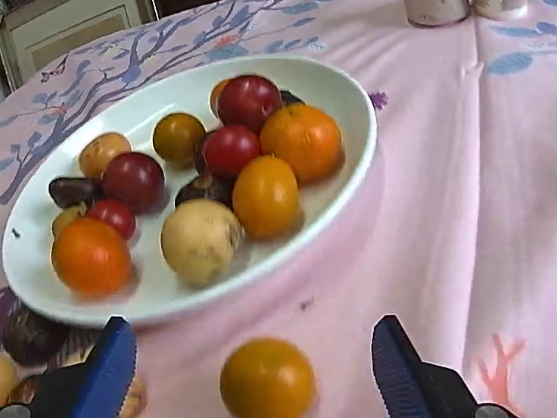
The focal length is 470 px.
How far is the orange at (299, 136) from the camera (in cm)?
26.9
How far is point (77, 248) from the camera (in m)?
0.232
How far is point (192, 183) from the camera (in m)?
0.271
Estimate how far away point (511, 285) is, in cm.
18.0
